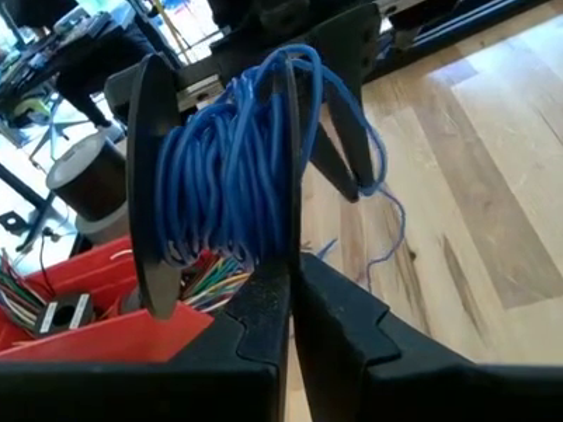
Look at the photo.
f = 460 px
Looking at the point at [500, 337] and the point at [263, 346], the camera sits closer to the point at [263, 346].
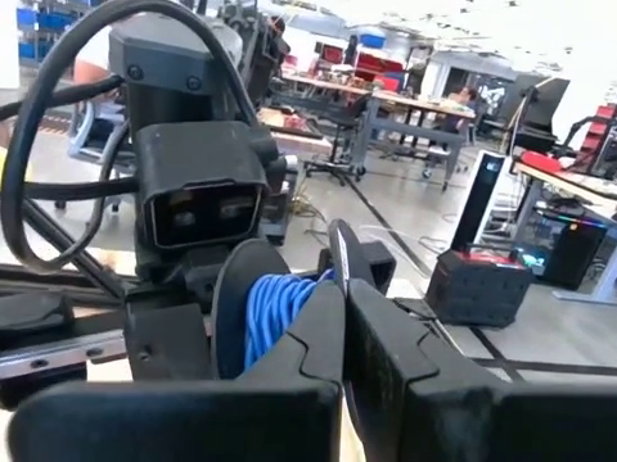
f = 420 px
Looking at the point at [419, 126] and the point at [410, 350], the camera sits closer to the point at [410, 350].
